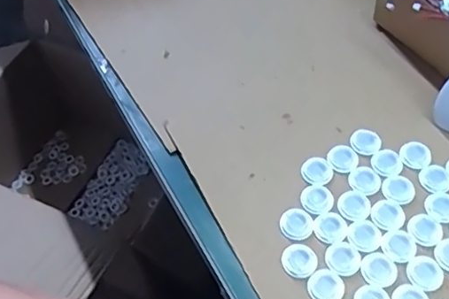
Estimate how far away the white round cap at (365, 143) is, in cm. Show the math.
Endpoints: (349, 143), (381, 143)
Physical size ≈ 2.5 cm
Apparent size = 381 - 349 = 32 px
Focal length ≈ 550 px
Distance = focal length × physical size / apparent size = 550 × 2.5 / 32 = 43.0 cm
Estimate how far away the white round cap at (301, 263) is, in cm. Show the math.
Endpoints: (280, 261), (318, 261)
Physical size ≈ 2.5 cm
Apparent size = 318 - 280 = 38 px
Distance = focal length × physical size / apparent size = 550 × 2.5 / 38 = 36.2 cm
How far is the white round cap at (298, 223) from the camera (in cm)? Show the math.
Endpoints: (279, 225), (313, 225)
Physical size ≈ 2.4 cm
Apparent size = 313 - 279 = 34 px
Distance = focal length × physical size / apparent size = 550 × 2.4 / 34 = 38.8 cm
